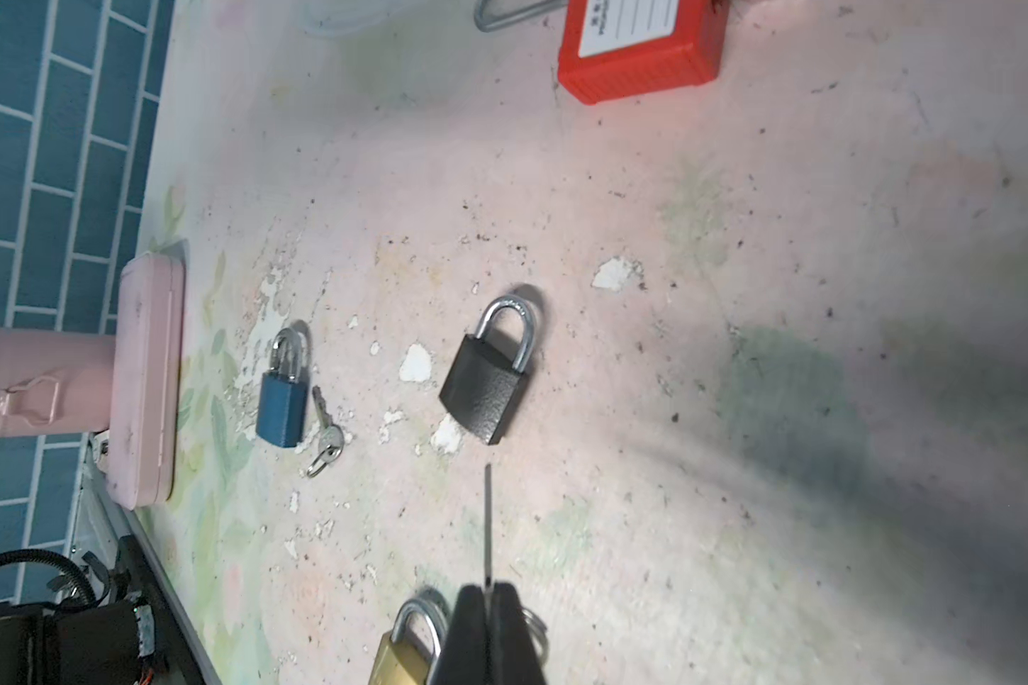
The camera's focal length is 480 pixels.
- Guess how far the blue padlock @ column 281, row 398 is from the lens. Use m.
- 0.275 meters
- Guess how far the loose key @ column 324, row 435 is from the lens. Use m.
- 0.260 meters
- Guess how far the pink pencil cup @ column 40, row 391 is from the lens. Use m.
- 0.412 meters
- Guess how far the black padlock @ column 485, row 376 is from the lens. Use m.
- 0.179 meters
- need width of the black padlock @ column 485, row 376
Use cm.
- 3.0 centimeters
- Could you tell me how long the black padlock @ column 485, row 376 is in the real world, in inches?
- 2.0 inches
